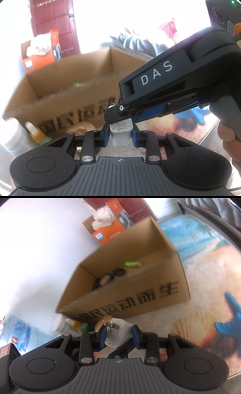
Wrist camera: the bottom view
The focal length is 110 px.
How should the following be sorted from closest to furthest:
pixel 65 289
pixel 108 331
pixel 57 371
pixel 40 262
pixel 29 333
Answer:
pixel 57 371, pixel 108 331, pixel 65 289, pixel 29 333, pixel 40 262

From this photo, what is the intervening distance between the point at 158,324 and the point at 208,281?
5.36 inches

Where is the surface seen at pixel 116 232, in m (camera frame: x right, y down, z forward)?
(-0.040, -0.778, 1.126)

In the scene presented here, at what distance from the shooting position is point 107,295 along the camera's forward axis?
0.18 m

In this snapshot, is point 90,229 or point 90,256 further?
point 90,229

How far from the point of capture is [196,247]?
0.23 meters

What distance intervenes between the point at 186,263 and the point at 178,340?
0.22m

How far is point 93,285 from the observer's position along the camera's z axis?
0.41m

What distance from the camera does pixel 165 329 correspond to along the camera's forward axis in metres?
0.19

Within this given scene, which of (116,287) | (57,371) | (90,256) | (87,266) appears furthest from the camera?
(87,266)

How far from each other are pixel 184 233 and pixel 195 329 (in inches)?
12.44

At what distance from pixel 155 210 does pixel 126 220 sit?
72.3cm

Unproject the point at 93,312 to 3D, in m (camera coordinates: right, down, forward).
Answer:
(-0.058, 0.025, 0.240)

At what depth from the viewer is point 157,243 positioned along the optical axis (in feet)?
0.96

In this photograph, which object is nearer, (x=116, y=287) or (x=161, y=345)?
(x=161, y=345)

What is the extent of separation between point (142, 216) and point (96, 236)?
3.103ft

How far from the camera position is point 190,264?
0.22m

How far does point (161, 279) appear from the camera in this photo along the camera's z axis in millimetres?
145

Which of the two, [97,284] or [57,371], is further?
[97,284]

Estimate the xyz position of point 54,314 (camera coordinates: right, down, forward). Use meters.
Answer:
(-0.534, 0.112, 0.809)

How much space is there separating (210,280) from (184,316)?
0.314ft

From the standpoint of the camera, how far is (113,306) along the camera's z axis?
8.40 inches

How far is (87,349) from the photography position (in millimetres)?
67
